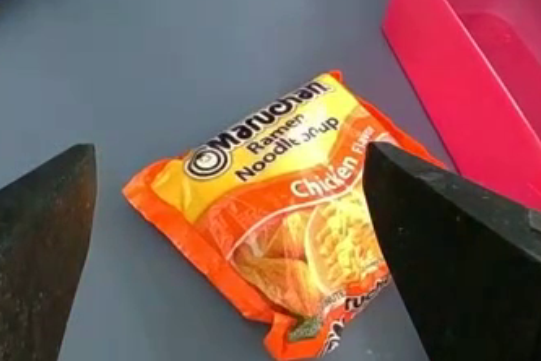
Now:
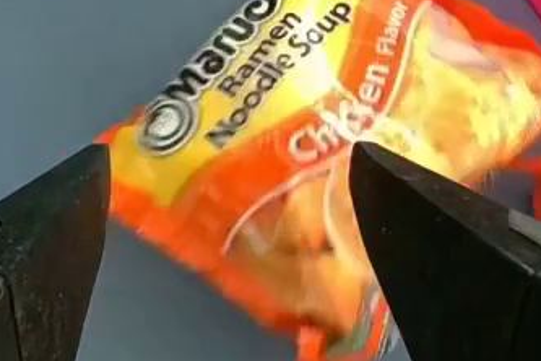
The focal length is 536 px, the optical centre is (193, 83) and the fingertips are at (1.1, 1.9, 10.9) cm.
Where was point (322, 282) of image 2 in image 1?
[297, 282]
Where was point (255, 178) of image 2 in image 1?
[264, 204]
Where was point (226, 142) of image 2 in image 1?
[248, 178]
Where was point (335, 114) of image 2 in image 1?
[322, 177]
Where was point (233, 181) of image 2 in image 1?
[248, 203]
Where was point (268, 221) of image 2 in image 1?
[267, 234]
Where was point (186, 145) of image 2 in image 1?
[220, 176]
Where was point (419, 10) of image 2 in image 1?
[381, 135]
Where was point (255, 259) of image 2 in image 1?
[252, 262]
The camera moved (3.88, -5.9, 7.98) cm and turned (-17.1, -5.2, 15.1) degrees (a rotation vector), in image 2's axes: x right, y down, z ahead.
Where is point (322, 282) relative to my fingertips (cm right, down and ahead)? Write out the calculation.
In image 1: (297, 282)
Lens distortion: small
With the camera's turn undone = (297, 282) rotated by (17.1, 5.2, -15.1) degrees = (368, 79)
Shift in y = 79 - 282 = -203 px
Pixels from centre = 79 - 83 = -4 px
Depth = (focal length * move down - pixels from centre * move ahead) / shift = (536 * (-5.9) - (-4) * 7.98) / (-203) = (-3162.4 - (-31.92)) / (-203) = -3130.48 / (-203) = 15.4 cm
Right of the camera = (x - centre x) * depth / focal length = (322 - 193) * 15.4 / 536 = 3.7 cm
Down from the camera = (y - centre y) * depth / focal length = (282 - 83) * 15.4 / 536 = 5.7 cm
Offset = (right, down, depth) - fingertips = (3.7, 5.7, 15.4) - (1.1, 1.9, 10.9) = (2.6, 3.8, 4.5) cm
Would closing now pinch that exact spot? no
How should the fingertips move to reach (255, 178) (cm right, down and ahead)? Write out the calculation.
In image 1: (264, 204)
Lens distortion: small
With the camera's turn undone = (264, 204) rotated by (17.1, 5.2, -15.1) degrees = (321, 15)
Shift in y = 15 - 178 = -163 px
Pixels from centre = 15 - 83 = -68 px
Depth = (focal length * move down - pixels from centre * move ahead) / shift = (536 * (-5.9) - (-68) * 7.98) / (-163) = (-3162.4 - (-542.64)) / (-163) = -2619.76 / (-163) = 16.1 cm
Right of the camera = (x - centre x) * depth / focal length = (255 - 193) * 16.1 / 536 = 1.9 cm
Down from the camera = (y - centre y) * depth / focal length = (178 - 83) * 16.1 / 536 = 2.9 cm
Offset = (right, down, depth) - fingertips = (1.9, 2.9, 16.1) - (1.1, 1.9, 10.9) = (0.8, 1.0, 5.2) cm
Would closing now pinch that exact spot? no
